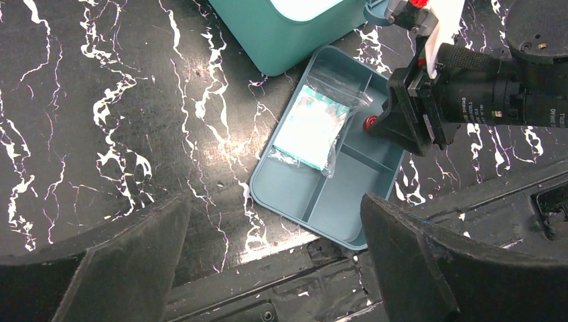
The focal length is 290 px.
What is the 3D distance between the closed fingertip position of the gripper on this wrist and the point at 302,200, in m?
0.20

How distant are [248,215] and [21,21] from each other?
0.33 m

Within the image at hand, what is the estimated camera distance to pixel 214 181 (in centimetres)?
33.0

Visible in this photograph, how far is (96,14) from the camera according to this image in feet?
1.08

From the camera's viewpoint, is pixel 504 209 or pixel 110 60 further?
pixel 504 209

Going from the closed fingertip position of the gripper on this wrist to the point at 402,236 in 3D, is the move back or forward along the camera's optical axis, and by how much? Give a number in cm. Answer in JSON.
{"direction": "back", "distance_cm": 5.0}

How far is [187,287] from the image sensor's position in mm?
311

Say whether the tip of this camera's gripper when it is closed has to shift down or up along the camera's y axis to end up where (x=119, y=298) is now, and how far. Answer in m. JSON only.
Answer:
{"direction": "down", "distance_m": 0.022}

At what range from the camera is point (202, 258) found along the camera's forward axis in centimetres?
31.5

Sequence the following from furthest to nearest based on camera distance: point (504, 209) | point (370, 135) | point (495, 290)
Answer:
point (504, 209) → point (370, 135) → point (495, 290)

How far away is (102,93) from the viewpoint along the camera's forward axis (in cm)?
31.8

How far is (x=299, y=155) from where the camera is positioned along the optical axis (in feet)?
1.13

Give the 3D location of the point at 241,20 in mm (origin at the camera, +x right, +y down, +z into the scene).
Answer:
(-40, -154, 310)

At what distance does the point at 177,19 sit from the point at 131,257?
33.9 cm

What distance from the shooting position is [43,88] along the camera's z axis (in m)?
0.31

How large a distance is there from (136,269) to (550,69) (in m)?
0.24

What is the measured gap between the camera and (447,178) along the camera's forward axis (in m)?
0.40

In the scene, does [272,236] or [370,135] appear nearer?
[272,236]

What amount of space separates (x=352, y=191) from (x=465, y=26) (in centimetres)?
32.9

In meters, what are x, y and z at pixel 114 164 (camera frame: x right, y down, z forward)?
(-0.177, 0.001, 0.310)

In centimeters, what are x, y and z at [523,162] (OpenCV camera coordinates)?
(37.0, -0.2, 43.2)

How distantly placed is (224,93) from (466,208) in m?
0.36

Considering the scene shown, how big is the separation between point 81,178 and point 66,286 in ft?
0.94

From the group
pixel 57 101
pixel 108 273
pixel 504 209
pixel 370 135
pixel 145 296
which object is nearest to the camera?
pixel 108 273

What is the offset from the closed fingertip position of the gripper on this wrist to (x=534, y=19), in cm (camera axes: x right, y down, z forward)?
(15.0, -10.1, 1.6)

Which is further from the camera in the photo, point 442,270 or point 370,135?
point 370,135

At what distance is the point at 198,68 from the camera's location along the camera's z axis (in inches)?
13.62
